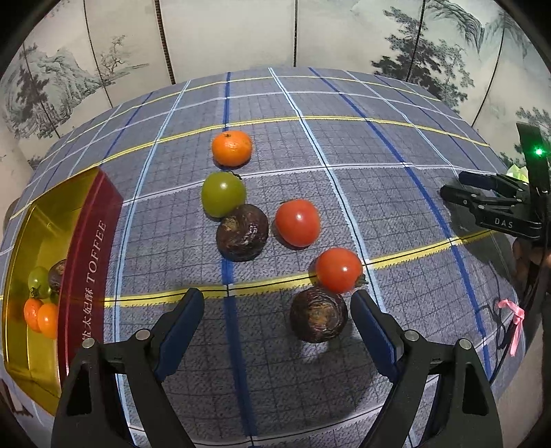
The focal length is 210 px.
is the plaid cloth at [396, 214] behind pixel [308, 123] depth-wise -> no
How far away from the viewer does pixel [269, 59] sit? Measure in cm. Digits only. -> 62.2
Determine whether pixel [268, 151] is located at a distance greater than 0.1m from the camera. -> yes
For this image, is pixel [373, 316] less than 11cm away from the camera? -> yes
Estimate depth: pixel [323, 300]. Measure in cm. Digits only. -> 11.5
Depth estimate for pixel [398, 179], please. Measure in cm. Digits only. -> 19.9
